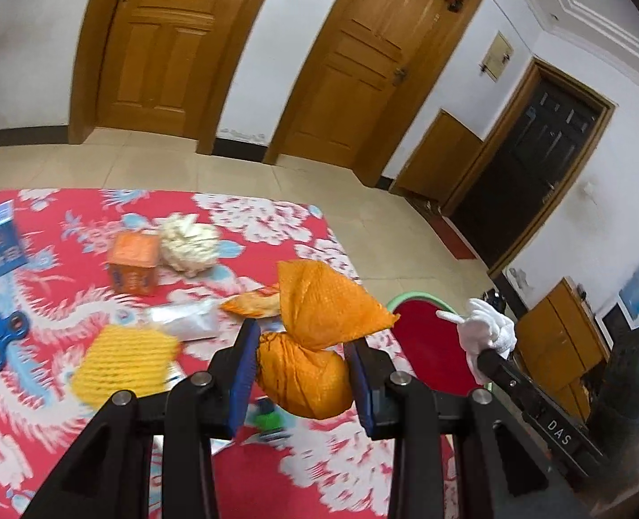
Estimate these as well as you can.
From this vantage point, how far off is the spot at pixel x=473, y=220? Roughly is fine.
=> Close to 244 cm.
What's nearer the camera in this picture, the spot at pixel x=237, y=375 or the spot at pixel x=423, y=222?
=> That would be the spot at pixel x=237, y=375.
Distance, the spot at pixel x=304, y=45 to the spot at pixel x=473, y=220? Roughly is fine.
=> Roughly 218 cm in a straight line.
